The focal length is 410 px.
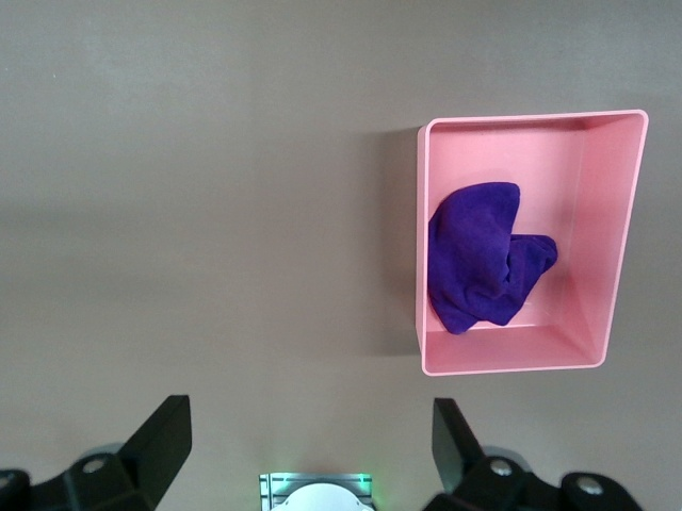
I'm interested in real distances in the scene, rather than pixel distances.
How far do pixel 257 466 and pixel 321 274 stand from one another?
0.377 m

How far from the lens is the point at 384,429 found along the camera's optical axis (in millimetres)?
689

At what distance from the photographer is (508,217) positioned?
55.7cm

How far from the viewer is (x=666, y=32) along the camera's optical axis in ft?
1.656

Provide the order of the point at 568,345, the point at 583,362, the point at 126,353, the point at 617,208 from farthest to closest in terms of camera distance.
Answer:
the point at 126,353 → the point at 568,345 → the point at 583,362 → the point at 617,208

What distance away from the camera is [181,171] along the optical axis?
1.802 feet

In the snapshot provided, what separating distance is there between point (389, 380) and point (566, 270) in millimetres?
315

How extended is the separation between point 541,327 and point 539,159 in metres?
0.254

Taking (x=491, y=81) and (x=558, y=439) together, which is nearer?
(x=491, y=81)

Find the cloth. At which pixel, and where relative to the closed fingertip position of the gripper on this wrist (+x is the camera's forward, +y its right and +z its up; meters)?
[480,262], offset (0.384, 0.192, 0.053)

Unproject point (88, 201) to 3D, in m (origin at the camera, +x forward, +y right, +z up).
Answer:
(0.561, -0.349, 0.076)

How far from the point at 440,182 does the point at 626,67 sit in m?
0.269

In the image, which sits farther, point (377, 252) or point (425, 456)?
point (425, 456)

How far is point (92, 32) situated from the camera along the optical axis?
497mm

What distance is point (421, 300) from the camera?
540 mm

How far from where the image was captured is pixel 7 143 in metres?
0.536

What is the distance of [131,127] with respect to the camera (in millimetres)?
531

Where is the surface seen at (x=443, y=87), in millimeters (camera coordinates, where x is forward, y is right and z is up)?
(522, 127, 216)
